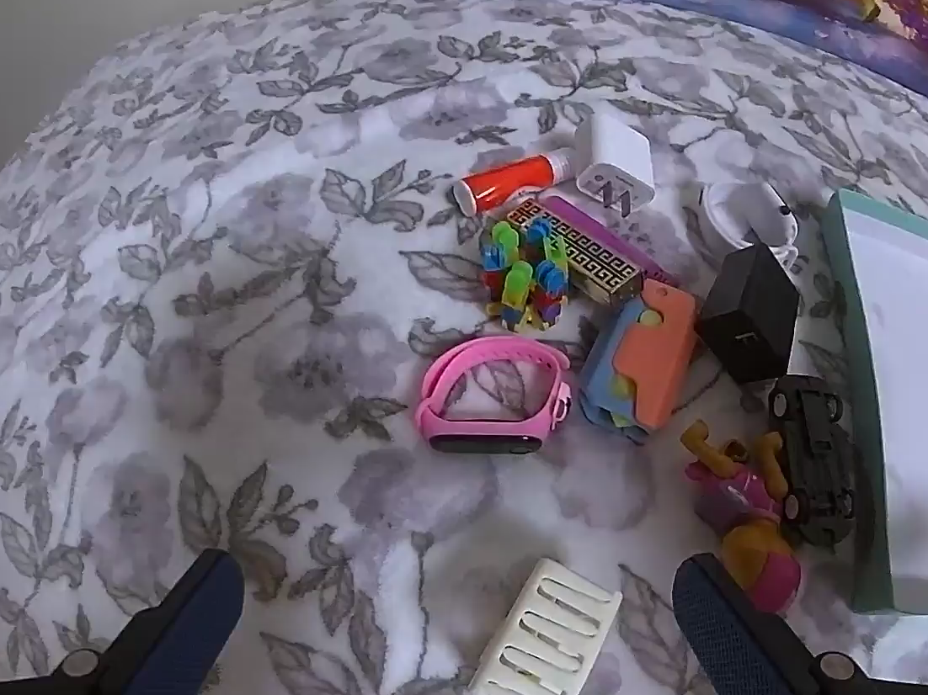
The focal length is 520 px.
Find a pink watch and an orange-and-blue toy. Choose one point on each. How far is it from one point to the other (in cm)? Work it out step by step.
Pink watch: at (466, 437), depth ≈ 20.0 cm
Orange-and-blue toy: at (634, 373), depth ≈ 20.1 cm
Offset in the image plane ≈ 7.3 cm
Depth offset = 20.1 − 20.0 = 0.1 cm
Straight-line distance = √(offset in the image plane² + depth offset²) = √(7.3² + 0.1²) = 7.3 cm
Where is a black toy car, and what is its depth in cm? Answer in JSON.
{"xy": [802, 403], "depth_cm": 18.1}
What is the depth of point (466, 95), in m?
0.299
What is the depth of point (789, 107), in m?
0.287
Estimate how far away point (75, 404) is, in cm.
24.8
